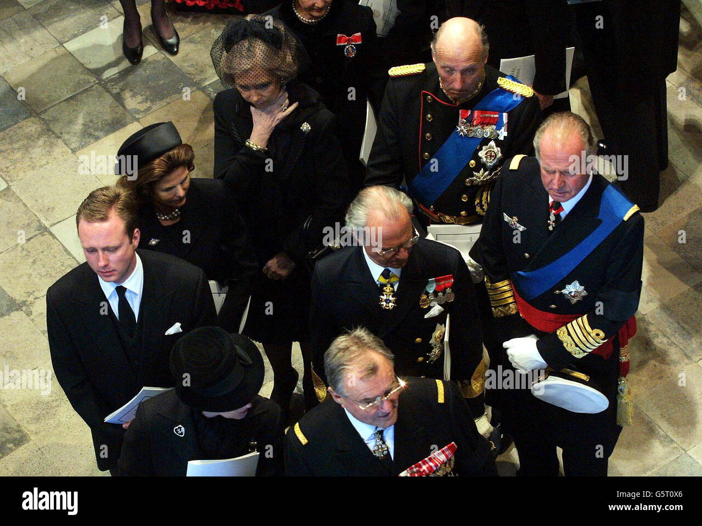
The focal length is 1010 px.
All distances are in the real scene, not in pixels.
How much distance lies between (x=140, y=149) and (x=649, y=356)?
114 inches

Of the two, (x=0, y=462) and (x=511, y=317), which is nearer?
(x=511, y=317)

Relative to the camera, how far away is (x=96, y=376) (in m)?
4.06

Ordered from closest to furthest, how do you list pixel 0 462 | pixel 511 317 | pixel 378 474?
pixel 378 474
pixel 511 317
pixel 0 462

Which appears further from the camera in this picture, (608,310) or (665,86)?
(665,86)

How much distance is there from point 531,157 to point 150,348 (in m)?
1.73

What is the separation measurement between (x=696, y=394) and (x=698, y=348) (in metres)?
0.30

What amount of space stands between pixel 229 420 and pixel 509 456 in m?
1.96

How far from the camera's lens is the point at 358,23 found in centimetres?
499

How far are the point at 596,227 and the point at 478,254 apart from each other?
0.64 meters

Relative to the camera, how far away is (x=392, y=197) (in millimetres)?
3832

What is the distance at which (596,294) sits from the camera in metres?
4.08

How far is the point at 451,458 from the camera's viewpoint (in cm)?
360

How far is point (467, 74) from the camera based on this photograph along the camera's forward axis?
4.29 meters

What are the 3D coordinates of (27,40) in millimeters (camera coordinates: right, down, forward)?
(-2223, -1528, 6944)

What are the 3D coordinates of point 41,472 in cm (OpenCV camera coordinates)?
(-156, 106, 508)

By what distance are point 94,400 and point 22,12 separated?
403cm

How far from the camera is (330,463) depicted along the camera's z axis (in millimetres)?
3570

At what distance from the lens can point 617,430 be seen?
437cm

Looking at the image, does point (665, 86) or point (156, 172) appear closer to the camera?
point (156, 172)

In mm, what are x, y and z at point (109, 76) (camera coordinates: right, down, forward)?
(-1611, -1245, 6744)

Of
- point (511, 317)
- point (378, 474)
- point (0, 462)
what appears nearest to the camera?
point (378, 474)

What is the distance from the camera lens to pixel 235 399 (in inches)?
140
